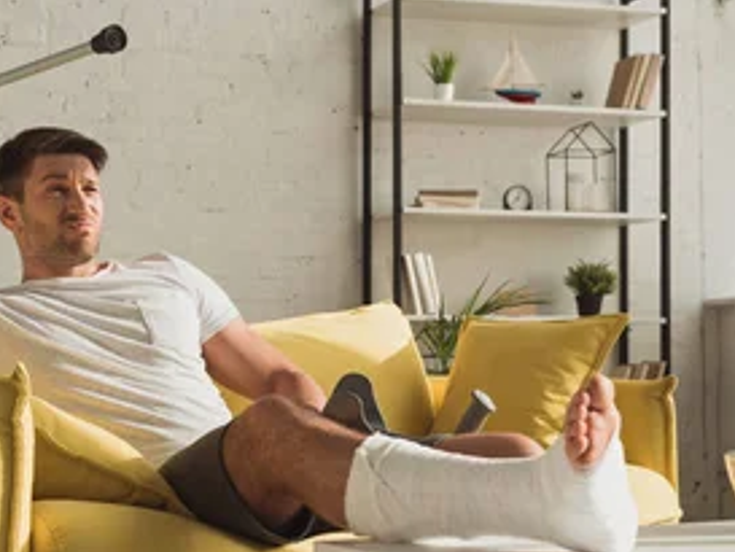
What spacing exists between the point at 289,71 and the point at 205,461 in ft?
12.1

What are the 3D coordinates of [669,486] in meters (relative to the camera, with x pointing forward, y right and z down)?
(3.40, 0.59, 0.41)

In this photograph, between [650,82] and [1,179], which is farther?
[650,82]

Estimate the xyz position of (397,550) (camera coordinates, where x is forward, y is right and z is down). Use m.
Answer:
(2.01, 0.03, 0.32)

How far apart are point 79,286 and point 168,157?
297cm

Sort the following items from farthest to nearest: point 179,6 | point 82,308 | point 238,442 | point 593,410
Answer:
1. point 179,6
2. point 82,308
3. point 238,442
4. point 593,410

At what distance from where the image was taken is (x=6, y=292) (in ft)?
9.54

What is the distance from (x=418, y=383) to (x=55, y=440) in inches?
54.2

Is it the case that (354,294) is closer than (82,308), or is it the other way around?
(82,308)

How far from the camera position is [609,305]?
641cm

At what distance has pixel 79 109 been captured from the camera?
5.77 meters

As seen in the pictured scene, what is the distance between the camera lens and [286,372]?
3187mm

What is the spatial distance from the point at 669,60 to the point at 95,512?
14.5ft

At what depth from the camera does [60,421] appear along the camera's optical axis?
2462mm

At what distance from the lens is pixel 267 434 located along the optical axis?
2.38 m

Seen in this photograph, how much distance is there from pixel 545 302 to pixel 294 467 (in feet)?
13.5

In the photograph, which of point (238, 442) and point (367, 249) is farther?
point (367, 249)

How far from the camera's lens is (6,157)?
3079mm

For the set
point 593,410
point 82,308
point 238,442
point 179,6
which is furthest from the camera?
point 179,6

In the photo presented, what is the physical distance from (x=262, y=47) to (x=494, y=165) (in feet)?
3.16

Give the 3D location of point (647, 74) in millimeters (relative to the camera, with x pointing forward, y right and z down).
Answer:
(6215, 978, -707)

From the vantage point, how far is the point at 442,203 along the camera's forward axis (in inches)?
237

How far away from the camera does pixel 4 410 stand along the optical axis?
219 centimetres
